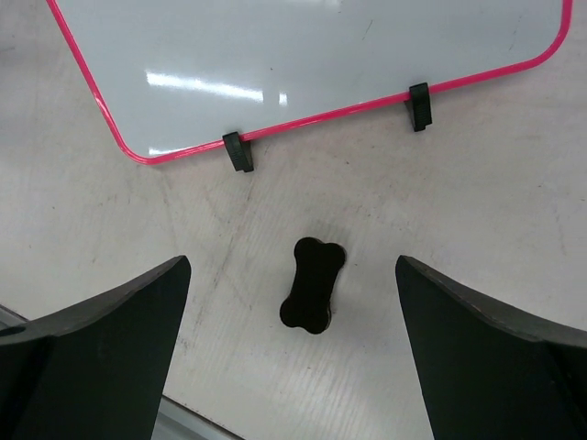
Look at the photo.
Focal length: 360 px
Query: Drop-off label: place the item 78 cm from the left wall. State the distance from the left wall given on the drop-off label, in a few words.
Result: 78 cm
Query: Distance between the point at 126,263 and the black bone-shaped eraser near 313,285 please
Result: The point at 126,263 and the black bone-shaped eraser near 313,285 are 0.179m apart.
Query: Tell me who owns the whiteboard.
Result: Can't tell from the photo.
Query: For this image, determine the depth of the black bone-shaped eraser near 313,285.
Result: The range from the camera to the black bone-shaped eraser near 313,285 is 0.273m.
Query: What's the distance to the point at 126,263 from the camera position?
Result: The distance from the camera to the point at 126,263 comes out to 0.328m.
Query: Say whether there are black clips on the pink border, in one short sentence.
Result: Yes, there are black clips on the pink border.
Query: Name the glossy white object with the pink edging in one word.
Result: Whiteboard
